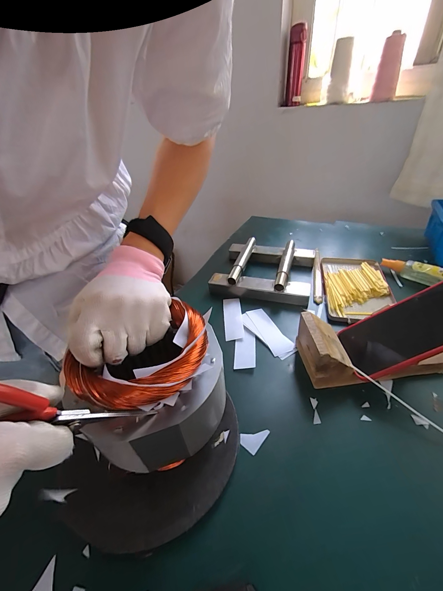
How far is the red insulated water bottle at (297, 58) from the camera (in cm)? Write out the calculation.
Edge pixels: (299, 22), (292, 106)
Actual size ≈ 29.2 cm
Size in pixels = √((299 − 292)² + (106 − 22)²) = 84 px
Focal length ≈ 260 px
Depth = focal length × actual size / size in pixels = 260 × 29.2 / 84 = 90.4 cm
